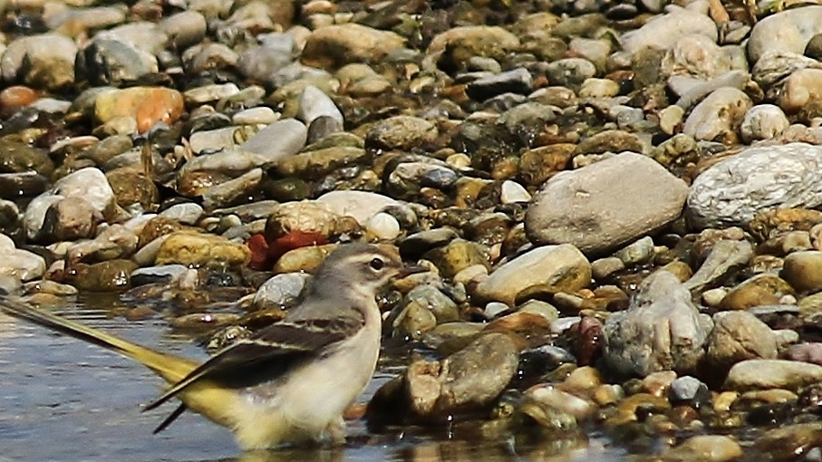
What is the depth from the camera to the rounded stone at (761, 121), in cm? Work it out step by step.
Edge pixels: (739, 125), (789, 125)
Actual span parallel to the image plane ≈ 34.7 cm
Span in the image = 789 - 739 = 50 px
Focal length ≈ 2010 px
Depth = focal length * actual span / span in the image = 2010 * 34.7 / 50 = 1394.9 cm
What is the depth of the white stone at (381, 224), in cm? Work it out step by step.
Edge pixels: (365, 227), (400, 227)
Actual span parallel to the image plane ≈ 23.9 cm
Span in the image = 400 - 365 = 35 px
Depth = focal length * actual span / span in the image = 2010 * 23.9 / 35 = 1372.5 cm
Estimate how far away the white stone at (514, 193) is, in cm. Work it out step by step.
Edge pixels: (499, 196), (531, 196)
Actual span parallel to the image plane ≈ 22.3 cm
Span in the image = 531 - 499 = 32 px
Depth = focal length * actual span / span in the image = 2010 * 22.3 / 32 = 1400.7 cm
